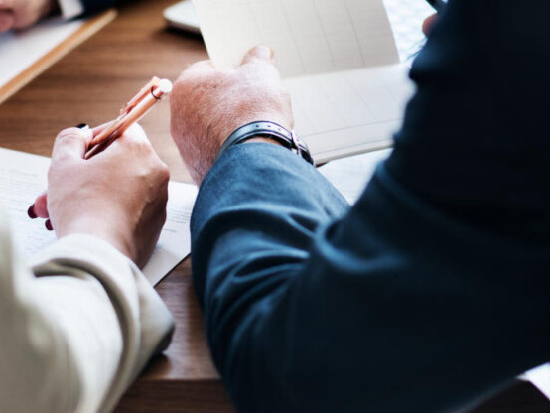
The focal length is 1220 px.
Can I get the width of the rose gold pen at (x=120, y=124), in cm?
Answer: 1.0
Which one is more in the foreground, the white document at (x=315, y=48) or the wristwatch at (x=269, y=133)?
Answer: wristwatch
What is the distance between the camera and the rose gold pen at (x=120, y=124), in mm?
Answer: 868
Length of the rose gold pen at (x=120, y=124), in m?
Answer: 0.138
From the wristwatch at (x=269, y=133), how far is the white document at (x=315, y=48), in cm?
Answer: 18.7
